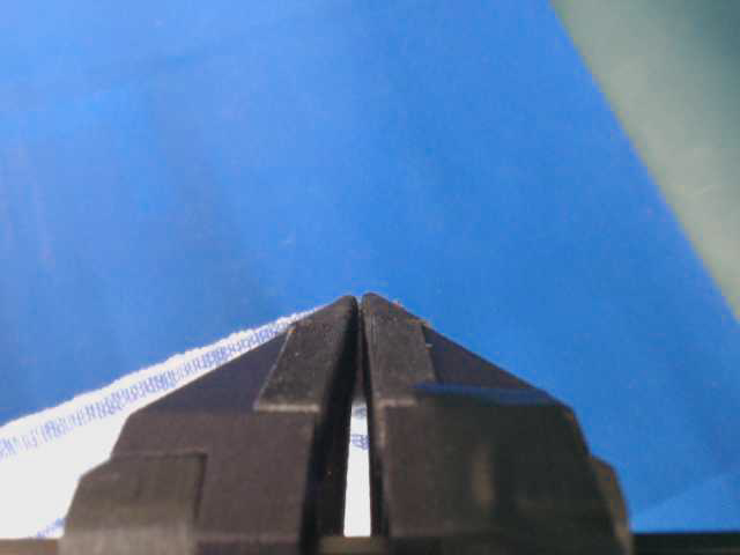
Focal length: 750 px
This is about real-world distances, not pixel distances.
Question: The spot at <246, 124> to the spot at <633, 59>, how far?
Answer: 7.2 inches

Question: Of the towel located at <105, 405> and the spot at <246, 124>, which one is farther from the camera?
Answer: the spot at <246, 124>

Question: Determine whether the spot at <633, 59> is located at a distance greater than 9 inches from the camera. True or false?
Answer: true

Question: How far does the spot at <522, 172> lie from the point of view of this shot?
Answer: 13.3 inches

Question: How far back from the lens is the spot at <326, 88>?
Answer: 14.0 inches

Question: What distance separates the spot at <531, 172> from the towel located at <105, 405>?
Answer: 8.1 inches

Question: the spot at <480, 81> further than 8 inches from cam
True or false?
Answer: true

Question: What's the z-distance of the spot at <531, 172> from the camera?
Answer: 13.3 inches

